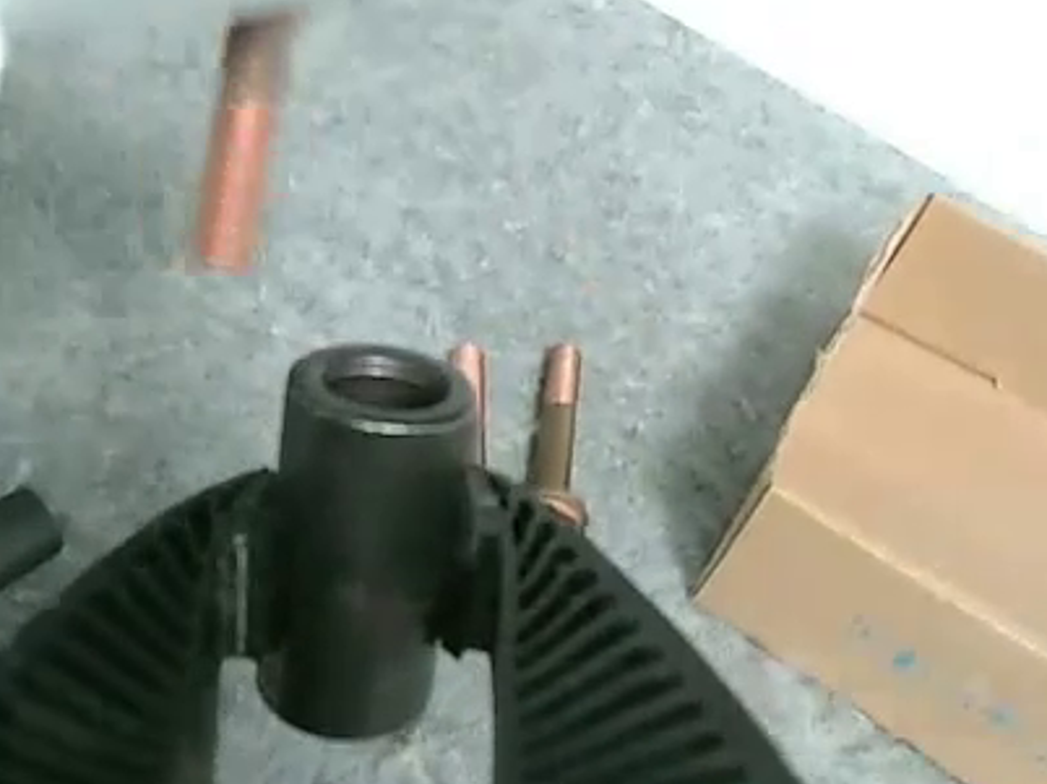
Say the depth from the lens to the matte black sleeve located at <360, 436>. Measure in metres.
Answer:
Close to 0.110 metres.
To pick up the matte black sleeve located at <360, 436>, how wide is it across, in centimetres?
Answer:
Around 2.0 centimetres across.
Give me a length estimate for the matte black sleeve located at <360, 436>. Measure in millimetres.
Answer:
My estimate is 40 millimetres.
